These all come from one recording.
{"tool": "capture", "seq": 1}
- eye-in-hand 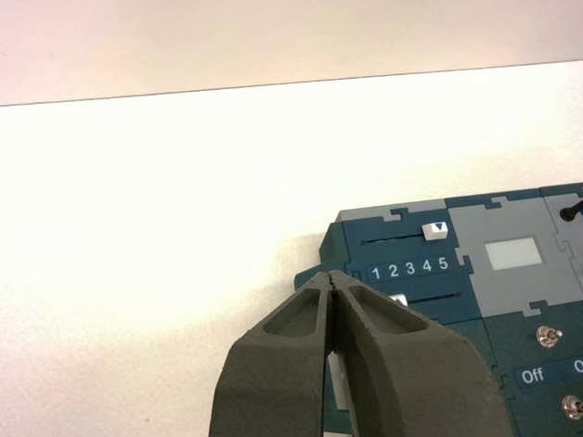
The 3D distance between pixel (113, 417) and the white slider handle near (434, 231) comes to 314 mm.
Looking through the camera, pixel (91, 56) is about 416 mm away.
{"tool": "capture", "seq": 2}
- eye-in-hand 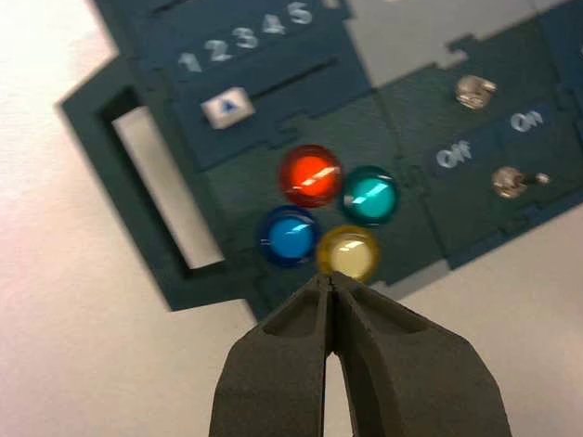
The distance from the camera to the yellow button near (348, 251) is 211 mm.
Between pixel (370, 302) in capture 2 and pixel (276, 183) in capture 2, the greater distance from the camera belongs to pixel (276, 183) in capture 2.
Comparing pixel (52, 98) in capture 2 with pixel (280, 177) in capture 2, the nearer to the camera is pixel (280, 177) in capture 2.
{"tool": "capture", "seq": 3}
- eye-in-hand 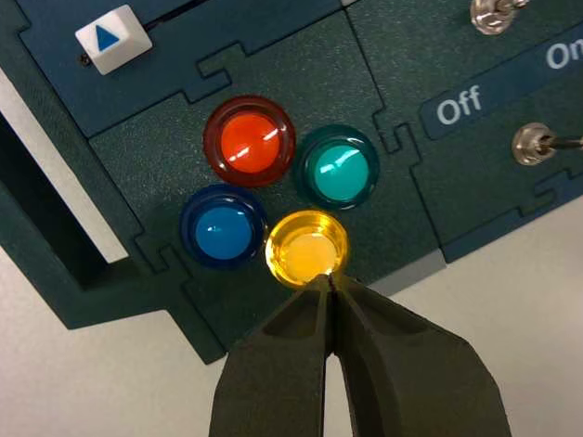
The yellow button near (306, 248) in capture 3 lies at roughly 153 mm from the camera.
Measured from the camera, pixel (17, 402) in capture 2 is 293 mm away.
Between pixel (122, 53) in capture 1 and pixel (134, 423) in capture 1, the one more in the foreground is pixel (134, 423) in capture 1.
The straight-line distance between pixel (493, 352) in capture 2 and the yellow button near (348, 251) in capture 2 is 201 mm.
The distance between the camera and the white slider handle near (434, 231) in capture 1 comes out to 337 mm.
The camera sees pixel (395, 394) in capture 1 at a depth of 70 mm.
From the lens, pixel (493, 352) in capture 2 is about 325 mm away.
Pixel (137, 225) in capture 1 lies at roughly 405 mm from the camera.
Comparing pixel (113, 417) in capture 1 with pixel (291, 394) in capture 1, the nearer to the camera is pixel (291, 394) in capture 1.
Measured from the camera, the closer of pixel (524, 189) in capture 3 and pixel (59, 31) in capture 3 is pixel (59, 31) in capture 3.
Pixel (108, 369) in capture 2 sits 298 mm from the camera.
